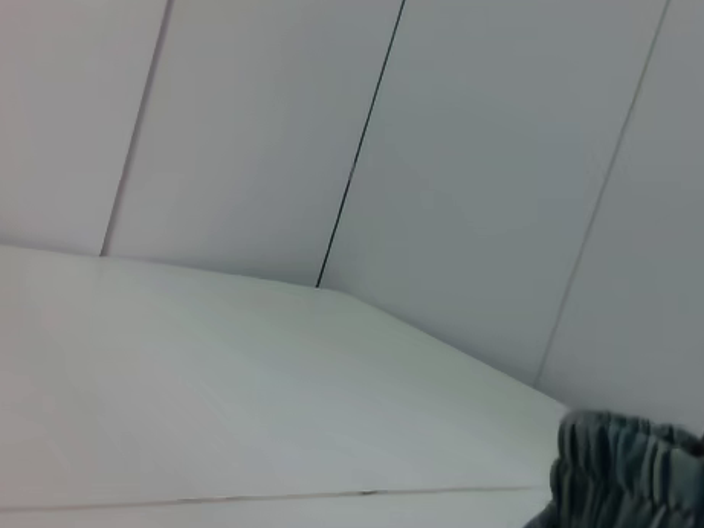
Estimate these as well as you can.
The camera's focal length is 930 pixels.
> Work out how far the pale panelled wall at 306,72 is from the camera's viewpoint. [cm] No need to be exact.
120 centimeters
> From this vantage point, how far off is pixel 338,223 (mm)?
1353 millimeters
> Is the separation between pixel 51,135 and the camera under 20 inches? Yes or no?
no
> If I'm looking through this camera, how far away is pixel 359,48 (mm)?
1250 millimeters
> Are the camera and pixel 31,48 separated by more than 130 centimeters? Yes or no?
no
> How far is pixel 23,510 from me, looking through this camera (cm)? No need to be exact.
45 centimeters
